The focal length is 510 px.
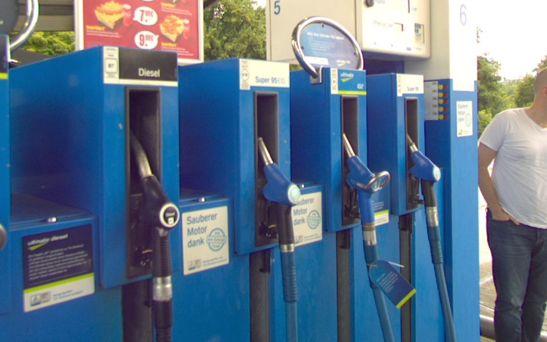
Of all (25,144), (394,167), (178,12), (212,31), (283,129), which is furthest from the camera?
(394,167)

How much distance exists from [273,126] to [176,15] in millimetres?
588

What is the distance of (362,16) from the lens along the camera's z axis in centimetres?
182

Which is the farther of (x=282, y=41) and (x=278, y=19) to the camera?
(x=278, y=19)

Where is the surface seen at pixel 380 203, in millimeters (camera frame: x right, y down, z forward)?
(1942, 548, 9492)

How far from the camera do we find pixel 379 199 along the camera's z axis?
993 cm

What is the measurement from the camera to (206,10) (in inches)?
65.4

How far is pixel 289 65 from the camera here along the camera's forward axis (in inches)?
60.1

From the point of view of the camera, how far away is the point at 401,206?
9.17 meters

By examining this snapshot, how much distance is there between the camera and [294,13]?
2175 millimetres

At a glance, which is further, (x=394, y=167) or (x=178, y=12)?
(x=394, y=167)

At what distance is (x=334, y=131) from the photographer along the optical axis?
87.9 inches

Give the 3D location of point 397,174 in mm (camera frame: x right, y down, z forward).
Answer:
(3363, 71, 14133)

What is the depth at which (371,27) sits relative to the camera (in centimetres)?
175

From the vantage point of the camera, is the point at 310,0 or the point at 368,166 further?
the point at 368,166

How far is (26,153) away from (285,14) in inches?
51.5

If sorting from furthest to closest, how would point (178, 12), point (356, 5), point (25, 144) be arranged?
1. point (25, 144)
2. point (356, 5)
3. point (178, 12)

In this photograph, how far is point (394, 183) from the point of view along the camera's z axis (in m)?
12.2

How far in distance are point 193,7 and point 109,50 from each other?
13.9 inches

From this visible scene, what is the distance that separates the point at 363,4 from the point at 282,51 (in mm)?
558

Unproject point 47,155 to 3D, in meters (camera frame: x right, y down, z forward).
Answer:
(-0.98, -0.06, 2.15)

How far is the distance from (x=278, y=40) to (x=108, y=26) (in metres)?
0.54

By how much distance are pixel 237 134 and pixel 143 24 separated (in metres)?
0.67
